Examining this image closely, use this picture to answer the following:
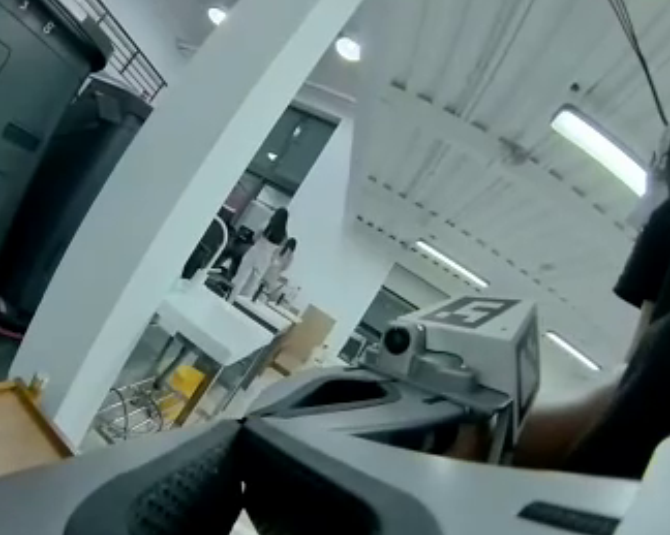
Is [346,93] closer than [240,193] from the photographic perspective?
Yes

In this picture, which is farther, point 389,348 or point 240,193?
point 240,193

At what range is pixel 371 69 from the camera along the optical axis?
7.279ft

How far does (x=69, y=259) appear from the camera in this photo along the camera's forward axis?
0.629 meters

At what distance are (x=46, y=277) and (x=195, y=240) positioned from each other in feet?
1.900

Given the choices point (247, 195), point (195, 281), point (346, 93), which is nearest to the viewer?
point (195, 281)

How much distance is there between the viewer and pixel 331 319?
18.068 feet

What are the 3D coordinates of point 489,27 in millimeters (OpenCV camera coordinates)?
(998, -1384, 1605)

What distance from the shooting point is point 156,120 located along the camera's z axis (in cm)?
68.9

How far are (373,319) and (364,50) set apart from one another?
15.345ft

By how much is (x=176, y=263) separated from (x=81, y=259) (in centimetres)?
26.6

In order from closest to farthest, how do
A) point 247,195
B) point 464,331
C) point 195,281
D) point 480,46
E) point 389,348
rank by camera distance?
point 464,331 < point 389,348 < point 195,281 < point 480,46 < point 247,195

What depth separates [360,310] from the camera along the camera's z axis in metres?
5.793

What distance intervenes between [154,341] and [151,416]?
1.391 feet

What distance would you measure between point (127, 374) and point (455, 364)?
58.10 inches

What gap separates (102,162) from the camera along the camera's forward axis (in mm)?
827

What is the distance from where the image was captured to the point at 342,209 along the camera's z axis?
5938 mm

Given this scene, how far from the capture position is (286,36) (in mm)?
730

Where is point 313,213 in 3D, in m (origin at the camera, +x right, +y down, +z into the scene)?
(-0.389, -1.020, 5.899)

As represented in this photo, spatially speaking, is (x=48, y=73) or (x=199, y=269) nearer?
(x=48, y=73)

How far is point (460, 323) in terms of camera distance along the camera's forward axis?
0.656 feet

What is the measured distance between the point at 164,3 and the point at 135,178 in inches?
231.60

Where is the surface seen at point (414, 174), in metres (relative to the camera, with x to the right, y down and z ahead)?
(0.945, -1.065, 3.658)
